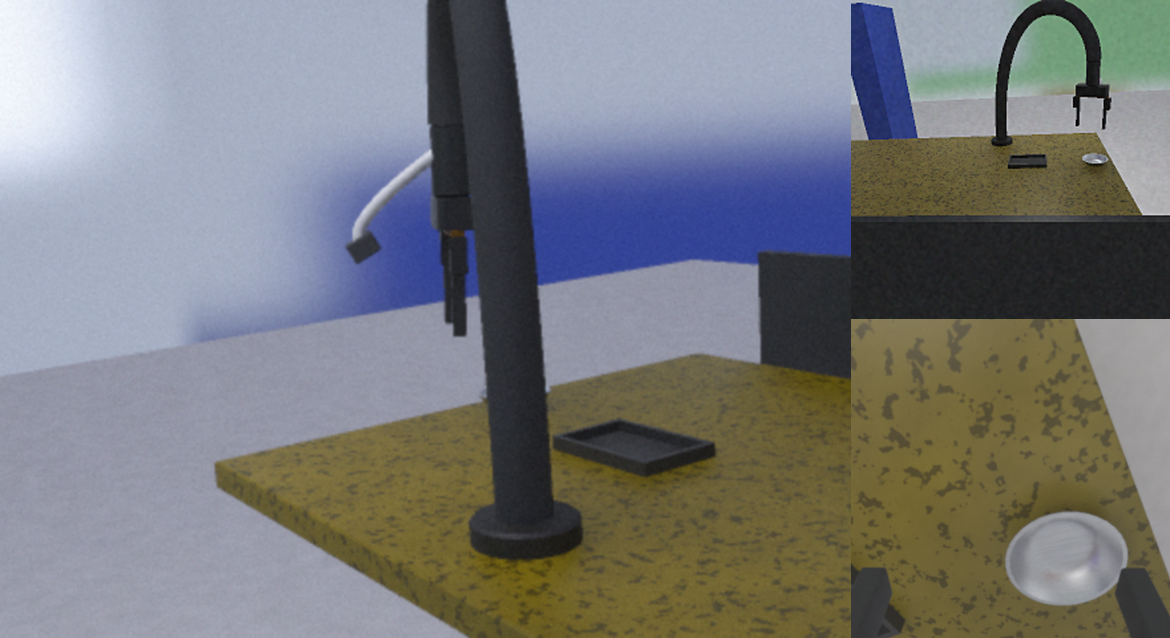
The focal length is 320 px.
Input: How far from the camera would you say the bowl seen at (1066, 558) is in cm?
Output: 24.5
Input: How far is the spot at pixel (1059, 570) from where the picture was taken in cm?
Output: 24.9
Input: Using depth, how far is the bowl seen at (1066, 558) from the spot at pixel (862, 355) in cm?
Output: 19.4
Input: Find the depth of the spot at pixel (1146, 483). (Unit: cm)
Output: 93.3
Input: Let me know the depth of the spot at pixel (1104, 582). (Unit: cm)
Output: 23.6
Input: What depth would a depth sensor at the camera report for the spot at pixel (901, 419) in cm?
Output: 19.9
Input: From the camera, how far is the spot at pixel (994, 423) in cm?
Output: 20.0
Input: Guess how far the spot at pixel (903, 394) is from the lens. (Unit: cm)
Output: 19.2
